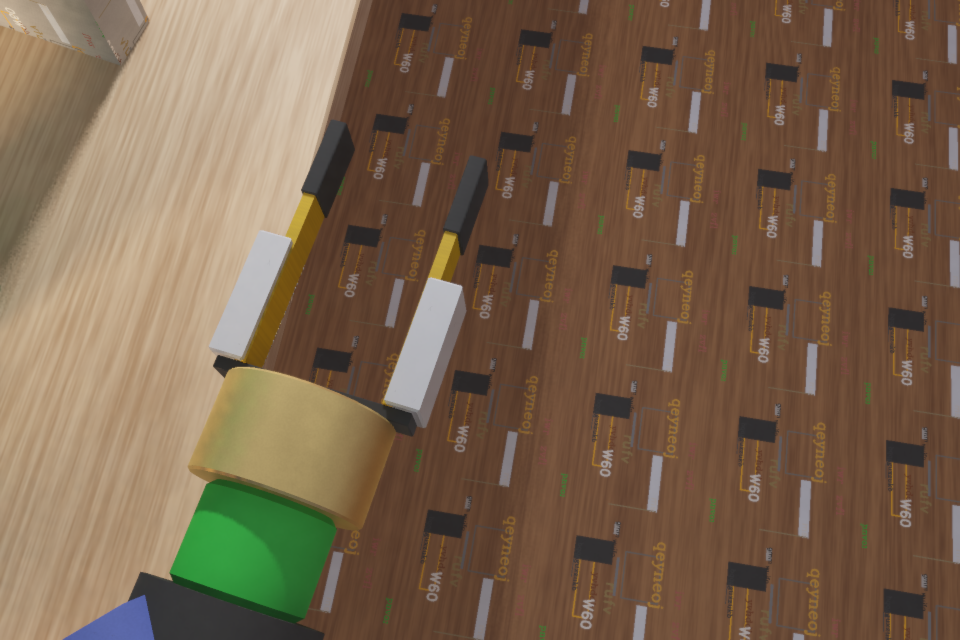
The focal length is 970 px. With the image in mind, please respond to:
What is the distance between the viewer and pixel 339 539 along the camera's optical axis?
1.399 metres

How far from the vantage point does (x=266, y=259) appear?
43.0 cm

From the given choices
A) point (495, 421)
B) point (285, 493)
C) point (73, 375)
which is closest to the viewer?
point (285, 493)

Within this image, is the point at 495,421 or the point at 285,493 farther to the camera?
the point at 495,421

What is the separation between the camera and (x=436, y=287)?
0.422 m

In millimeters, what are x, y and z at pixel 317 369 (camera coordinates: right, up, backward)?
(-251, -76, -1497)

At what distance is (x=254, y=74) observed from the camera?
586 millimetres

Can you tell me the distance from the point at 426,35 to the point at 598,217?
1.539ft

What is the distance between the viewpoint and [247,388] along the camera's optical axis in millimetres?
388

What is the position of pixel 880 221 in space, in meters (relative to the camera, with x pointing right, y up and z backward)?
(0.656, 0.161, -1.587)

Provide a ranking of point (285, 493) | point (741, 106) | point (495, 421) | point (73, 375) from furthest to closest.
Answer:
point (741, 106) > point (495, 421) > point (73, 375) > point (285, 493)

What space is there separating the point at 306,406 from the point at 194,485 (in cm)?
14.3

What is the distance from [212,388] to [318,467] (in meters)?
0.155

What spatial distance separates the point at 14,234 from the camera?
0.546 metres

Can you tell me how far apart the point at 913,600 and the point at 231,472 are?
1259mm

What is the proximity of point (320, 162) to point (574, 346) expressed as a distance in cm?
108.8

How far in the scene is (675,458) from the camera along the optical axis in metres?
1.440

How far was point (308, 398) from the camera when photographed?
0.383m

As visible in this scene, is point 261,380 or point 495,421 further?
point 495,421

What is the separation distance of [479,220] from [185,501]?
1143 mm

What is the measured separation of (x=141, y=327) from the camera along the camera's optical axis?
0.524m

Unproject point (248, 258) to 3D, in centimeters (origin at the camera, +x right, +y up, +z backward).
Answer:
(-10.3, 2.7, -43.1)
